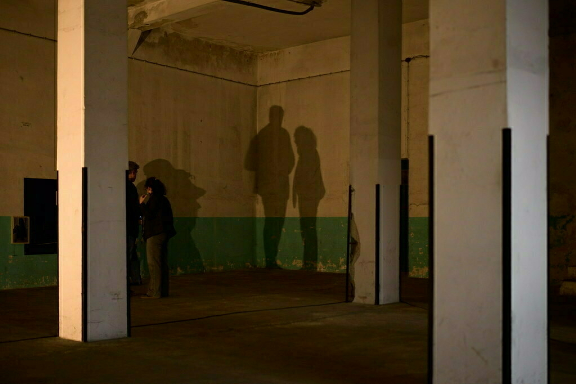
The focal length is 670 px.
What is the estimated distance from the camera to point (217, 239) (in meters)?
13.5

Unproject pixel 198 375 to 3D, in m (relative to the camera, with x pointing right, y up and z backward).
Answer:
(-0.61, -1.26, -4.58)

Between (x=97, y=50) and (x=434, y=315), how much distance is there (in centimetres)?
384

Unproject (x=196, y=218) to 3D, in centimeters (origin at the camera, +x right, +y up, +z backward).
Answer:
(-177, -52, -1302)

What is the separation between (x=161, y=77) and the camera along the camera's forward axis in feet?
40.9

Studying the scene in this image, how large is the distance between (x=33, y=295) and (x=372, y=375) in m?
6.29

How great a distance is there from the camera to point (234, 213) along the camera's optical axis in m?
13.8

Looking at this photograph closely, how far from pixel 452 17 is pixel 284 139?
32.9ft

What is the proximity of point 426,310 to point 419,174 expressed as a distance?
4.50m

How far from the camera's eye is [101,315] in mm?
5918

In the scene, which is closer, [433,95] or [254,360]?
[433,95]

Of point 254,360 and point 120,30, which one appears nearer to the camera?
point 254,360

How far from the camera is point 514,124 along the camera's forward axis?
369 centimetres

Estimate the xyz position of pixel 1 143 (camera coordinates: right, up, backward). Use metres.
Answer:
(-4.31, 0.73, -10.09)

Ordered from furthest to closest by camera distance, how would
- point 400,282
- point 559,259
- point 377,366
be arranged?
point 559,259
point 400,282
point 377,366

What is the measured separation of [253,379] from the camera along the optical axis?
4484 millimetres

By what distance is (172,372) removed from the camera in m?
4.68

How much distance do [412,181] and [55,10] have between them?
6643mm

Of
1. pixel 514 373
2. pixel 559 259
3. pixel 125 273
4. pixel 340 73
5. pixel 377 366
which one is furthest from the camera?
pixel 340 73

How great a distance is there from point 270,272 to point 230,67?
4.25 metres

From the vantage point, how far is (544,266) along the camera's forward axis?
3.89 metres

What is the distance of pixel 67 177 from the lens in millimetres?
6039

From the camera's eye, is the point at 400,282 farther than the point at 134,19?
No
